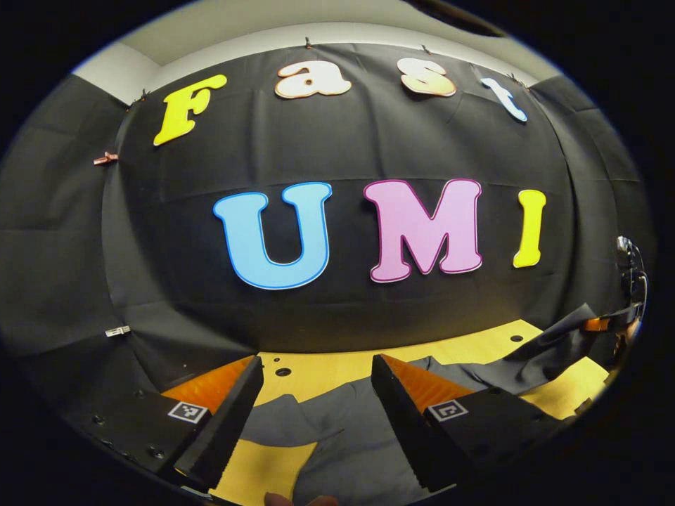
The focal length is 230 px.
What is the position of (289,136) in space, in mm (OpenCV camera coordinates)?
(-127, -374, 546)

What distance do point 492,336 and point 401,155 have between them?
78.6 cm

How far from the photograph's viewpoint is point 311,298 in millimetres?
644

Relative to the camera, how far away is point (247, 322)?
686 mm

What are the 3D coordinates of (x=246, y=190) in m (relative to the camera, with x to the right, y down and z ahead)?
(-0.247, -0.197, 0.562)

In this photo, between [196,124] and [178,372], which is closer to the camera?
[196,124]

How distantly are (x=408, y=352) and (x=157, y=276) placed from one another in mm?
950

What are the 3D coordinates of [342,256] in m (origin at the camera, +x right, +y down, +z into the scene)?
(0.015, 0.010, 0.611)

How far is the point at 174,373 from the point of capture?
56.9 centimetres

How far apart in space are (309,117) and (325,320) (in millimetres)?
706

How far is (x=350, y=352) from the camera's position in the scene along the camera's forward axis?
75.1 centimetres

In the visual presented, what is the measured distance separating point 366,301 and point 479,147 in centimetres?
66.3

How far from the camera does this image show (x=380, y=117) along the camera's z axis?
536mm

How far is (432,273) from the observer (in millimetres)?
620

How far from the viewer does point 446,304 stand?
646 millimetres

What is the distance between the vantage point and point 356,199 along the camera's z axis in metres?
0.582

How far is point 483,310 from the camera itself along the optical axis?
65.1 centimetres

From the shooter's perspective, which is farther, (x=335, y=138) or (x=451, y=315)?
(x=451, y=315)

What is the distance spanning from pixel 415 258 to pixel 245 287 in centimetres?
50.9

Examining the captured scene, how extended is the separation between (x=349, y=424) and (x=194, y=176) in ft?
2.865
